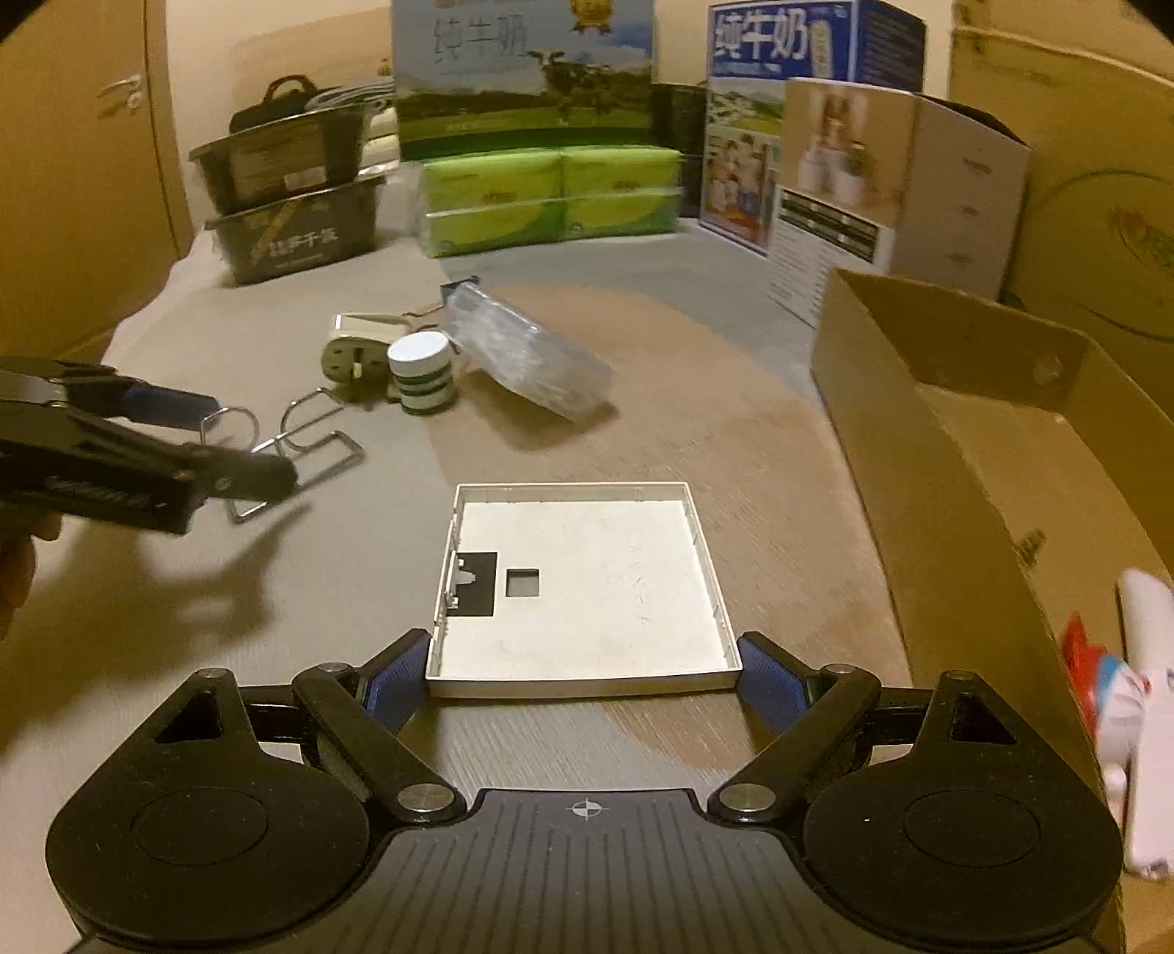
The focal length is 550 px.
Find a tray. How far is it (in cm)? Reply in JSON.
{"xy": [572, 591], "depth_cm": 15.6}
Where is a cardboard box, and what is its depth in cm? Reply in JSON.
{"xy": [890, 183], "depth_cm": 23.7}
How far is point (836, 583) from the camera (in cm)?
18.0
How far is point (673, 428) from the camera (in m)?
0.250
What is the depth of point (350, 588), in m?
0.179
